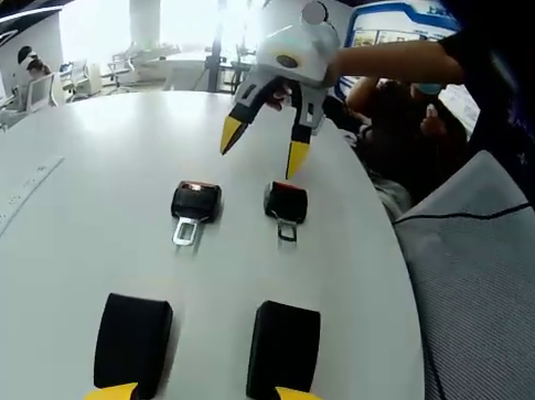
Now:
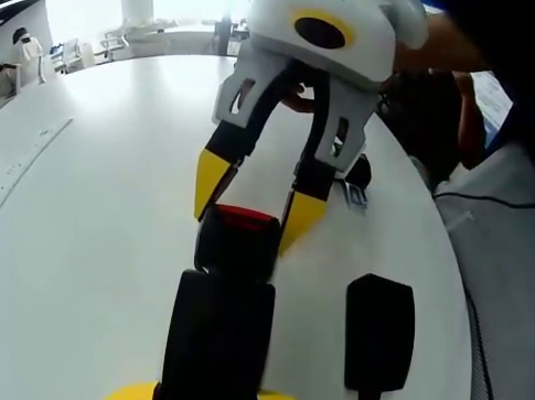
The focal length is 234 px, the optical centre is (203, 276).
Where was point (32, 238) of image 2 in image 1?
[24, 261]
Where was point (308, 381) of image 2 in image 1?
[214, 388]
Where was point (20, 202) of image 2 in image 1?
[17, 230]
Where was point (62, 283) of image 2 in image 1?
[42, 297]
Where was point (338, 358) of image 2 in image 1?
[245, 373]
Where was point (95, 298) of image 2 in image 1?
[63, 309]
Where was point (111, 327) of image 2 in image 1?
[71, 331]
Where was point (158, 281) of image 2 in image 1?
hidden
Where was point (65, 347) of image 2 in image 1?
[39, 342]
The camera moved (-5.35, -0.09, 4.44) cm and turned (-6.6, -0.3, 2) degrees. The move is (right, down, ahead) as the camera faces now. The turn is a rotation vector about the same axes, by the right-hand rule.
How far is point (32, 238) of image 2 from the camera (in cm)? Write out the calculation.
In image 1: (24, 261)
Lens distortion: too large to triangulate
Depth ~ 15.7 cm
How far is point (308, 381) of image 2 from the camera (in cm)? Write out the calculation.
In image 1: (214, 388)
Lens distortion: too large to triangulate
Depth ~ 12.5 cm
